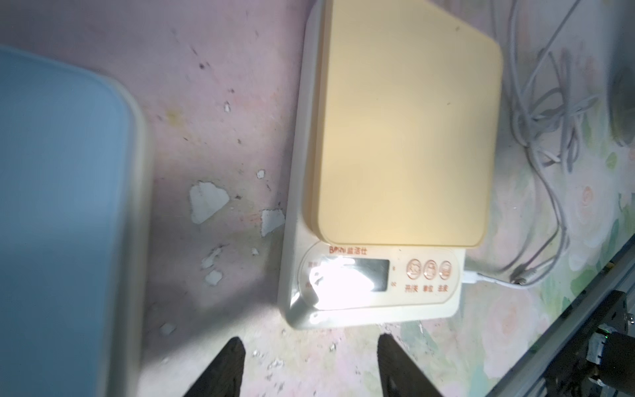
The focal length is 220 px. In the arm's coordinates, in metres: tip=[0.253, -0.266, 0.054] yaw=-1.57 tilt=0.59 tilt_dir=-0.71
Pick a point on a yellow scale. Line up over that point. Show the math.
Yellow scale: pixel (400, 98)
Going straight down, the gripper lands at: (297, 320)
Error right in the picture: about 0.051 m
Error up in the picture: about 0.105 m
Picture right, in the arm's axes = (cos(yaw), sin(yaw)) = (cos(-1.57), sin(-1.57)) = (0.001, -1.000)
Picture up, in the arm's axes = (-sin(yaw), cos(yaw)) = (1.000, 0.001)
Move = error right * picture right + error up * picture up = 0.051 * (0.001, -1.000) + 0.105 * (1.000, 0.001) = (0.105, -0.051) m
Goal = tip + move = (0.253, -0.266) + (0.105, -0.051) = (0.358, -0.317) m
Length of the move = sqrt(0.105^2 + (-0.051)^2) = 0.117 m
Lined up before moving (within 0.02 m)? 0.117 >= 0.02, so no
